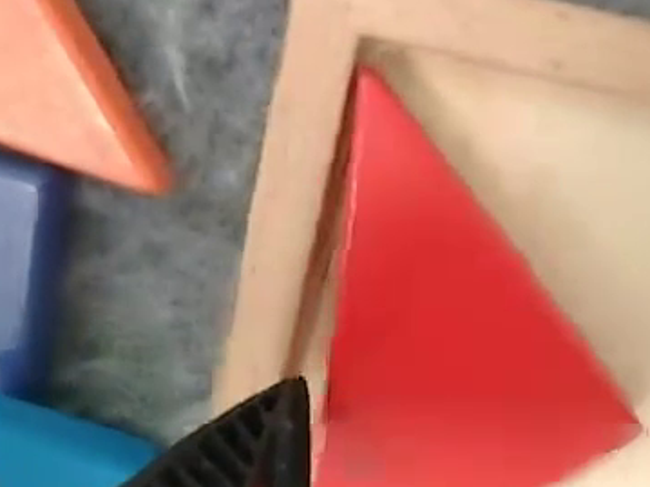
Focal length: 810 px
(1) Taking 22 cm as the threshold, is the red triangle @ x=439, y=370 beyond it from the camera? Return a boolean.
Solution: false
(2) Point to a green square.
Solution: I don't see any green square in this image.
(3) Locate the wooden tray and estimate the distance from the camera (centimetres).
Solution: x=573, y=35, 11.3 cm
